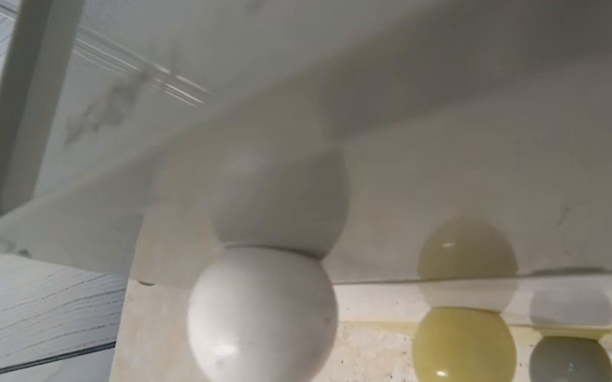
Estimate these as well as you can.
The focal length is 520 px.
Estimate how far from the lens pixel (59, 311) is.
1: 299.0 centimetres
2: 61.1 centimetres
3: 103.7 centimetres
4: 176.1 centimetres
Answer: 2
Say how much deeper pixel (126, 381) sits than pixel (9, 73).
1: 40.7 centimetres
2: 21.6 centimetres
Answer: 1
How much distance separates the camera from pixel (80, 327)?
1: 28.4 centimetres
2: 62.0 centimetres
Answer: 2
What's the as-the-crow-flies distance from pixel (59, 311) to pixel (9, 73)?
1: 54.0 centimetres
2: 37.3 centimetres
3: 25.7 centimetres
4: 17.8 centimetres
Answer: 1
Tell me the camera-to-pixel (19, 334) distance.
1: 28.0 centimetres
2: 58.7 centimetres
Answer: 2
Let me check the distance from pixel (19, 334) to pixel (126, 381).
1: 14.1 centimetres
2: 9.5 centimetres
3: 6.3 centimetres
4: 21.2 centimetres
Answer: 1
